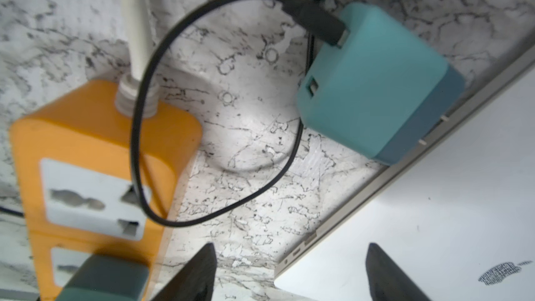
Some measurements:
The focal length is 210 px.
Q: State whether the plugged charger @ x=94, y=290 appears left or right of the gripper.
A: left
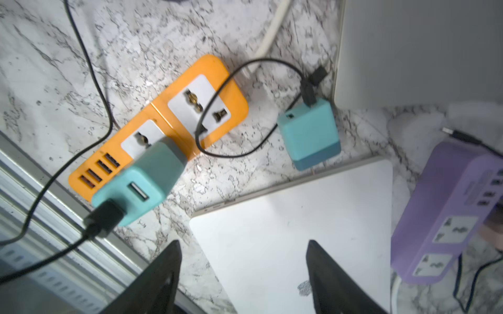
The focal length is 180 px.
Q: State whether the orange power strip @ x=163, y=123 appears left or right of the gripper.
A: left
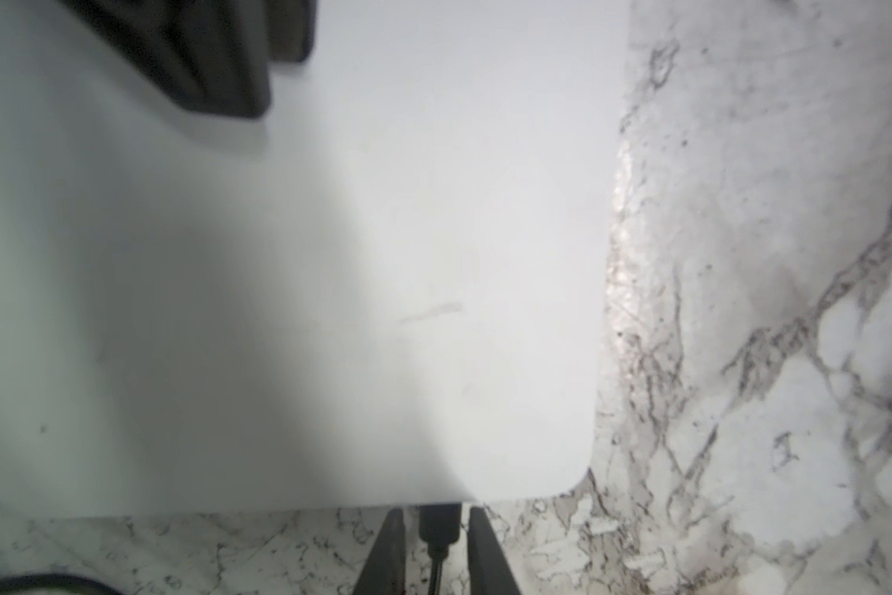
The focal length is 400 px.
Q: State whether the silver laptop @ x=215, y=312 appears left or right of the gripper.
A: left
